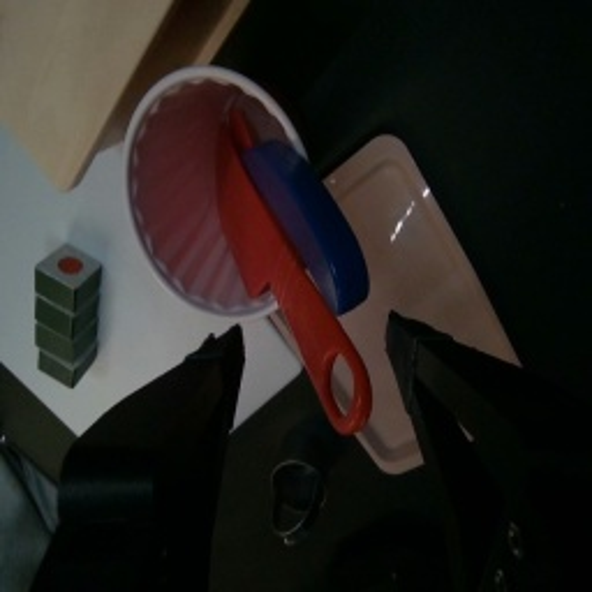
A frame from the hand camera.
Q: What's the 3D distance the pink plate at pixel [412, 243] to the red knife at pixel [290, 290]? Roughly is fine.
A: ~15 cm
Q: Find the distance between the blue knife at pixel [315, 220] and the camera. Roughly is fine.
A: Its depth is about 14 cm.
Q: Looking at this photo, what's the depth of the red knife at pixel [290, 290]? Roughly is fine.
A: That's 17 cm.
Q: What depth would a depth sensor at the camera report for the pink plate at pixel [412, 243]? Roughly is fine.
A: Approximately 28 cm.
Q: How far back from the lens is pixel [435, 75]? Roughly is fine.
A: Estimated at 24 cm.
